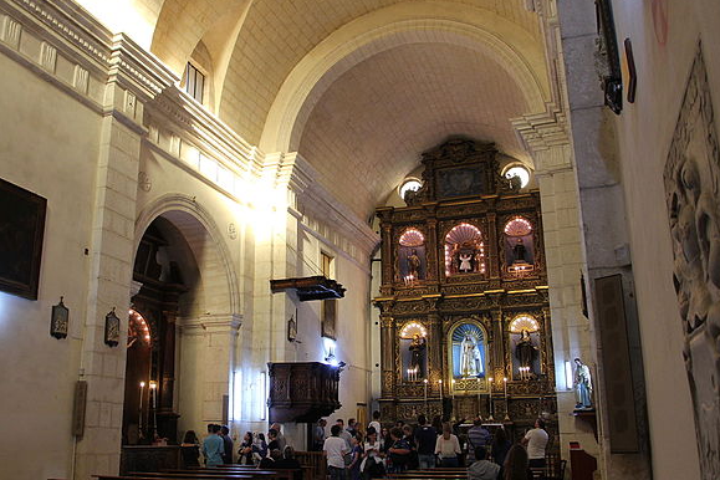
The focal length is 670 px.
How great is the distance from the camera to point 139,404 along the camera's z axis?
13072mm

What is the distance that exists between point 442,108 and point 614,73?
17125 mm

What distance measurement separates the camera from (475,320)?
2097cm

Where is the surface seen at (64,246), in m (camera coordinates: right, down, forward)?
(-4.14, 0.10, 9.25)

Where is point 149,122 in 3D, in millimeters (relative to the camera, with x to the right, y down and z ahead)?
(-3707, -2063, 11815)

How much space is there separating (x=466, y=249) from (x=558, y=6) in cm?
1658

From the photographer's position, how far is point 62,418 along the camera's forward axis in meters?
8.78

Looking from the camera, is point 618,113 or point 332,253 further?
point 332,253

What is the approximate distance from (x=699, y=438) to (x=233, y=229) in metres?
12.8

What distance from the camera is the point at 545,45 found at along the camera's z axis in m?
10.1

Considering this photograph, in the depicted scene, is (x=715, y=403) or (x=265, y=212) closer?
(x=715, y=403)

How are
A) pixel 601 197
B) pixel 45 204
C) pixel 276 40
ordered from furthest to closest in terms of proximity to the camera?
pixel 276 40 > pixel 45 204 > pixel 601 197

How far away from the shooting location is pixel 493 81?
18257 mm

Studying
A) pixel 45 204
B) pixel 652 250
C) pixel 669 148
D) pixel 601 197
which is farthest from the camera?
pixel 45 204

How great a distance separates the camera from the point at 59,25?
9.52m

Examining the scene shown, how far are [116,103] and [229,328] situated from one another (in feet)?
17.6

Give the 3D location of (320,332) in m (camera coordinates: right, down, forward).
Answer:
(-1.04, 2.41, 17.29)

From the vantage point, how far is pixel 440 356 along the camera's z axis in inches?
815

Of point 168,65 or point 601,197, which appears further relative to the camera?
point 168,65

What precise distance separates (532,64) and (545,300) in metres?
8.16

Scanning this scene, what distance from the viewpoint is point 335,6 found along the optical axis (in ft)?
51.3

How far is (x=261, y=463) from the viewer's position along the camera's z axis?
10101mm

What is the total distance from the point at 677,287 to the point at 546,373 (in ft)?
60.2
